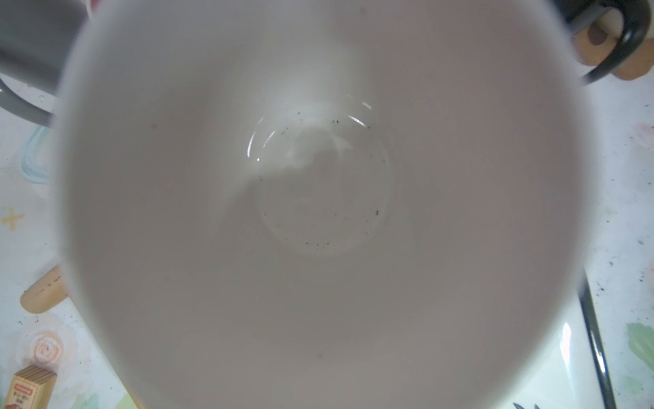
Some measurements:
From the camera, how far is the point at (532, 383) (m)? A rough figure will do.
approximately 0.21 metres
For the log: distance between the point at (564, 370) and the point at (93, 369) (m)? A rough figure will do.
approximately 0.45 metres
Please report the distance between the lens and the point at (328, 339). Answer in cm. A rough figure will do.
approximately 8 centimetres
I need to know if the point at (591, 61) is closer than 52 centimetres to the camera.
yes
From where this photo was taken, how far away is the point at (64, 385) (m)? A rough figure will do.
approximately 0.23 metres
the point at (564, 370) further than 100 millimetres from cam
yes
